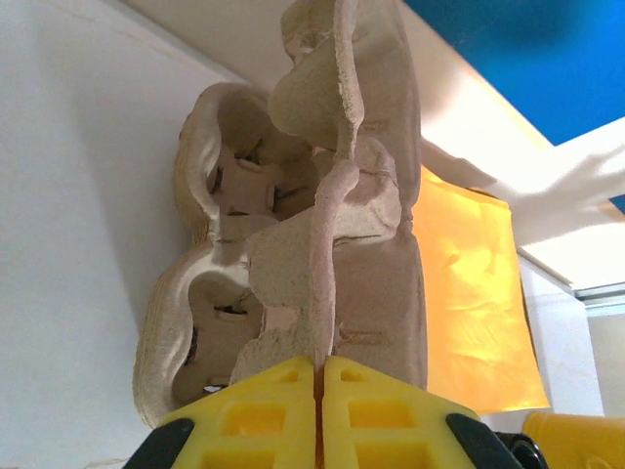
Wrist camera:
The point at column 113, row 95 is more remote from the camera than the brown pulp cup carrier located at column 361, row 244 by ten centimetres.
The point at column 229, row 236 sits twenty centimetres from the camera.
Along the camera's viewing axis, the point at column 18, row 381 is nineteen centimetres out.
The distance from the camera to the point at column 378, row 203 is fourteen centimetres.
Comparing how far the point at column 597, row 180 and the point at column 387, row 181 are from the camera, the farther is the point at column 597, row 180.
